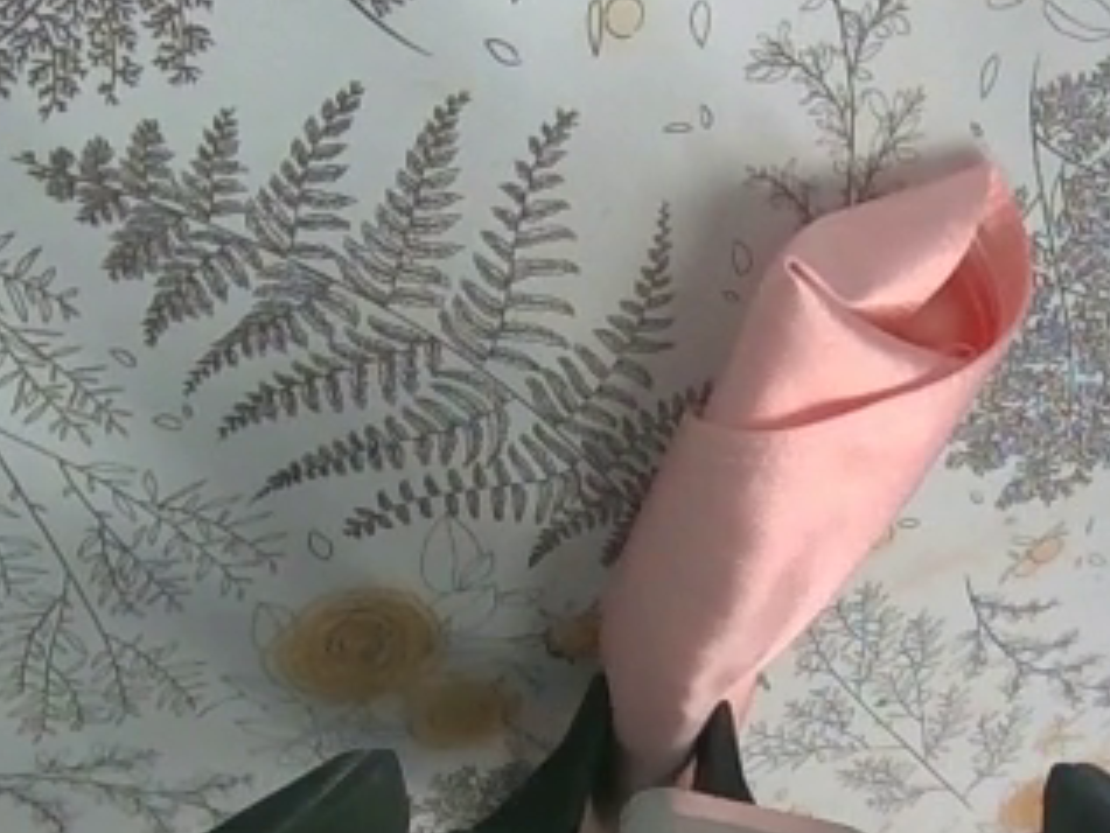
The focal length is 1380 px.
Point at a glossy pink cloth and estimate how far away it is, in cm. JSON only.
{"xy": [884, 313], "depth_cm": 26.2}
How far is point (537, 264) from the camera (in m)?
0.263
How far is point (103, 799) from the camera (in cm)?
33.4
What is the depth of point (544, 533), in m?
0.318
